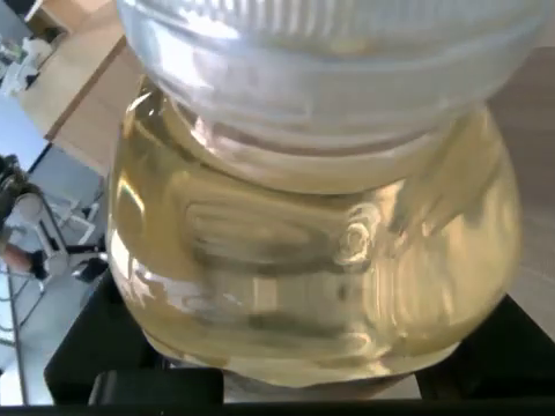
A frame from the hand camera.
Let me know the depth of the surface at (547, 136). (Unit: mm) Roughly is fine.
472 mm
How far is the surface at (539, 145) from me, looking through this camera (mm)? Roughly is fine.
471 mm
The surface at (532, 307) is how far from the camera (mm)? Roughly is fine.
372 mm
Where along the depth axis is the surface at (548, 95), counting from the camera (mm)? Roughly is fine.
507 mm
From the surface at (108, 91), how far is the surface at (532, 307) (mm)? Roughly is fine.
886 mm
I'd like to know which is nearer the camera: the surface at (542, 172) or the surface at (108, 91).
the surface at (542, 172)
